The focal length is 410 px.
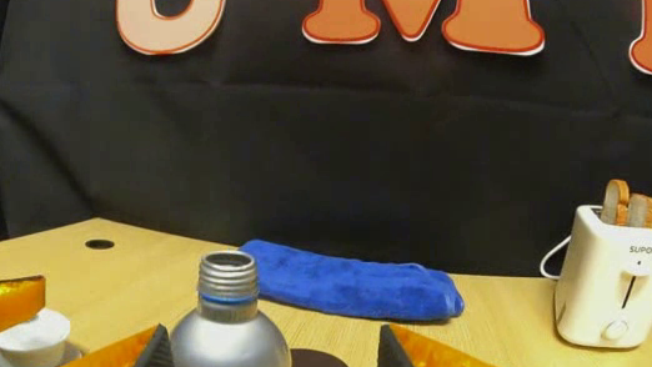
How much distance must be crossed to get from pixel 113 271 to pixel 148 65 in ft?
1.176

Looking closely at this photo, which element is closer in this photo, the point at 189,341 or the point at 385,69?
the point at 189,341

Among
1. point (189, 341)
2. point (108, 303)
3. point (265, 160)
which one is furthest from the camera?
point (265, 160)

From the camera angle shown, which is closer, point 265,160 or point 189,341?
point 189,341

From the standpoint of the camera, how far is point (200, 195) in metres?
0.593

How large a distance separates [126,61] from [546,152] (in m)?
0.643

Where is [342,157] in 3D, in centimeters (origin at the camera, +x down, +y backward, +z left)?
(-3.8, -52.7, -2.3)

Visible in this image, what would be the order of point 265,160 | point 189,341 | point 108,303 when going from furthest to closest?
1. point 265,160
2. point 108,303
3. point 189,341

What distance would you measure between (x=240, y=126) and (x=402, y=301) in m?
0.341

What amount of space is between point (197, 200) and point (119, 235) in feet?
0.516

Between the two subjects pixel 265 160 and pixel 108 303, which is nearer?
pixel 108 303

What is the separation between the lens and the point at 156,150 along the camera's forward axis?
1.933 ft

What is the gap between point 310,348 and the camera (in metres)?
0.380

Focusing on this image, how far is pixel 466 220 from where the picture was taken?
0.518m

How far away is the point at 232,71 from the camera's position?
0.525 meters

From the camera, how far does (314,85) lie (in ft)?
1.660

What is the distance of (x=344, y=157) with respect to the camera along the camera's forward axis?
1.728 ft

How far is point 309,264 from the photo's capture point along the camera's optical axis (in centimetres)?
52.0

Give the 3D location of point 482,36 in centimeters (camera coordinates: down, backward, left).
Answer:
(-20.0, -44.0, -20.0)

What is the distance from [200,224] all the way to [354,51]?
0.374 meters

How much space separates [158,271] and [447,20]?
52.4 centimetres

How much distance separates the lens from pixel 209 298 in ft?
0.511

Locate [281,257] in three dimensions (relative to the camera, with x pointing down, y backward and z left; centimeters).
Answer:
(11.4, -53.0, 5.8)
